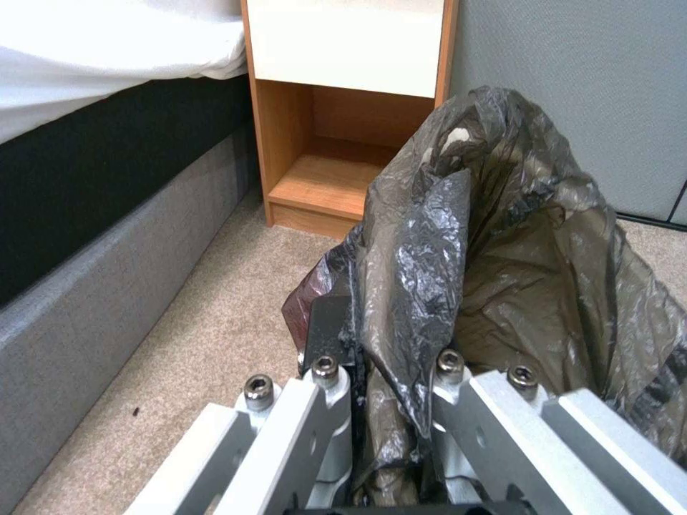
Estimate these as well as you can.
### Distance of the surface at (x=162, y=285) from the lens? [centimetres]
67.7

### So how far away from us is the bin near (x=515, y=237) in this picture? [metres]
0.184

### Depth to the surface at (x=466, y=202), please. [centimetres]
13.0

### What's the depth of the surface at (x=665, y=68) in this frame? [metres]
0.704

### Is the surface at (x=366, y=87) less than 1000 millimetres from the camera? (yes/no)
Yes

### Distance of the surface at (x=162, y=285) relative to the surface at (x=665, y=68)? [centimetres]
106.0

